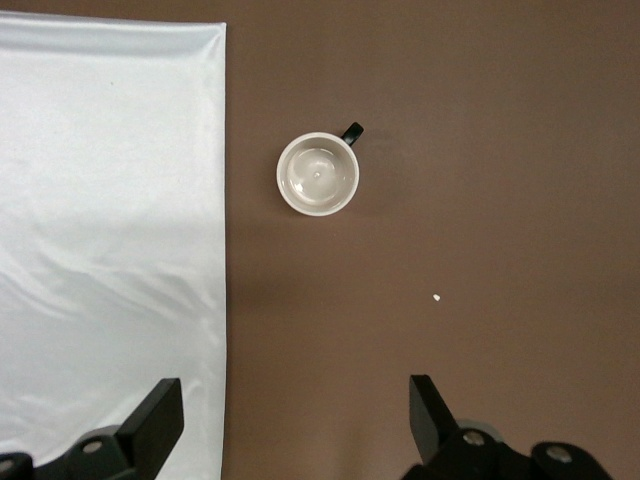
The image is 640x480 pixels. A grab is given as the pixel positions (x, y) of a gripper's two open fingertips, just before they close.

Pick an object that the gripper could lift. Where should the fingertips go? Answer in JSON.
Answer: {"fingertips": [[322, 118], [324, 162]]}

